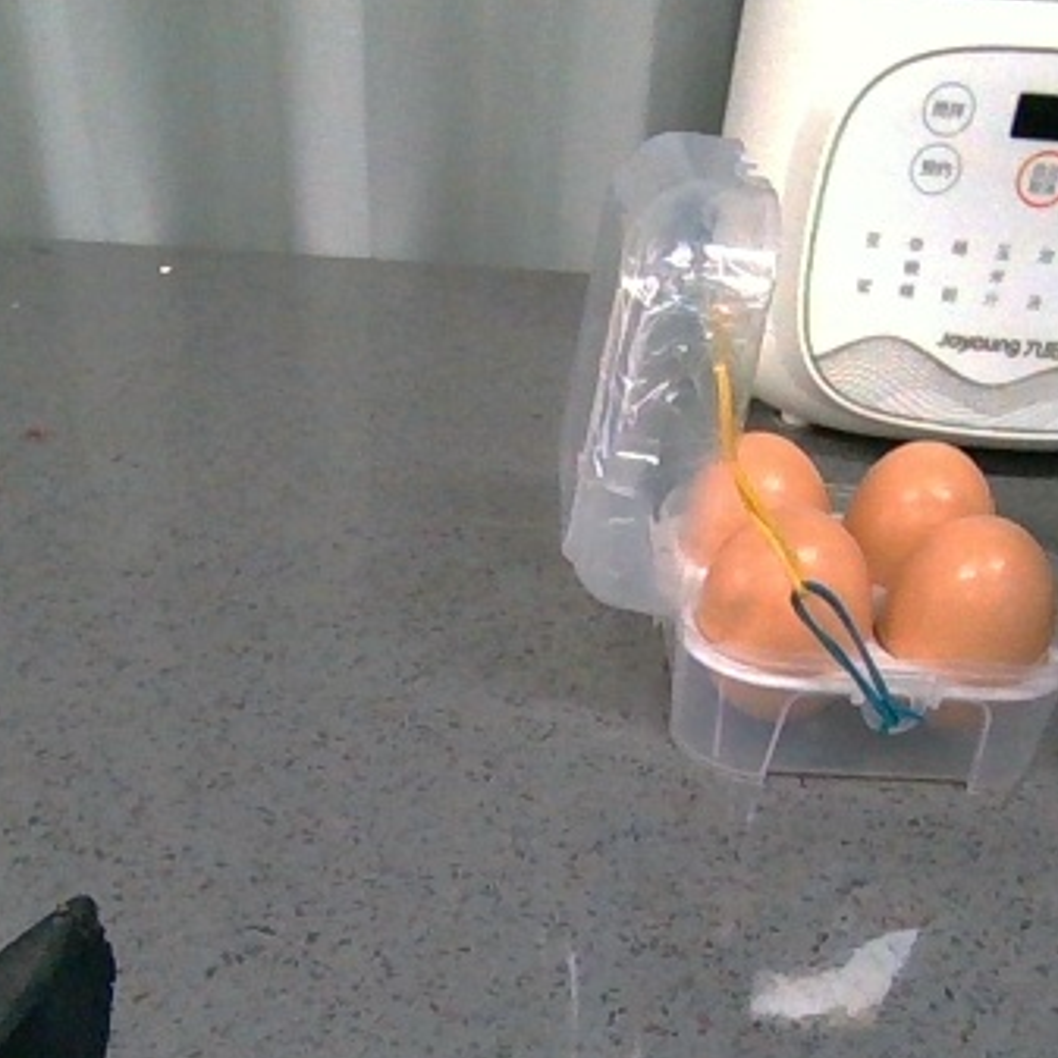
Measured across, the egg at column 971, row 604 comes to 39 millimetres.
